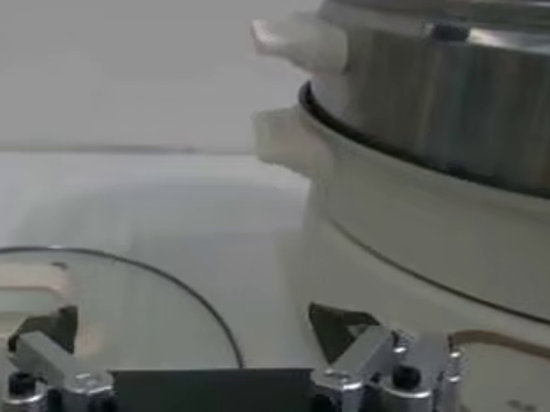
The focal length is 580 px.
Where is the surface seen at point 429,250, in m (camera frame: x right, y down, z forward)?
(0.070, 0.021, 0.290)

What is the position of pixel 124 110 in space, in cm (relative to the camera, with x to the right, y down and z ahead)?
(-17.4, -11.1, 64.8)

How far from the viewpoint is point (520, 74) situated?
240 mm

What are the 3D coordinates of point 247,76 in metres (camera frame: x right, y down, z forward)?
(-0.032, -0.147, 0.658)

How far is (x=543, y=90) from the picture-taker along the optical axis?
238 millimetres

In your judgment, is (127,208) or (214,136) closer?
(127,208)

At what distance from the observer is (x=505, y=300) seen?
279 mm

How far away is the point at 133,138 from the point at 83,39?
0.414ft

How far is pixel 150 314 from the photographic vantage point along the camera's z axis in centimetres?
38.8

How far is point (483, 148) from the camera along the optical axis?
10.05 inches

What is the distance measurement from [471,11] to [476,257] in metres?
0.106

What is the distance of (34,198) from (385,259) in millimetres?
364

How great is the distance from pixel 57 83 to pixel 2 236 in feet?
0.760

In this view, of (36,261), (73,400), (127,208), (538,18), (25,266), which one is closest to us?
(73,400)

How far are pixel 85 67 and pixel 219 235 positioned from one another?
0.882 feet

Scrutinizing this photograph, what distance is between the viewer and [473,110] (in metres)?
0.253

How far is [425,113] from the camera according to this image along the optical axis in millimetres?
267

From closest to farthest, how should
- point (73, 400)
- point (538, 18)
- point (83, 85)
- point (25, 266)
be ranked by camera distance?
point (73, 400) → point (538, 18) → point (25, 266) → point (83, 85)

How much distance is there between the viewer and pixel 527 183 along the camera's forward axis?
0.253 meters

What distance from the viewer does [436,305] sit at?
29.3cm

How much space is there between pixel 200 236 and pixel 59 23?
0.299 metres

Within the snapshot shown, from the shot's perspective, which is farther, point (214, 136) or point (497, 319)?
point (214, 136)

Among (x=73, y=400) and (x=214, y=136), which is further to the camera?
(x=214, y=136)
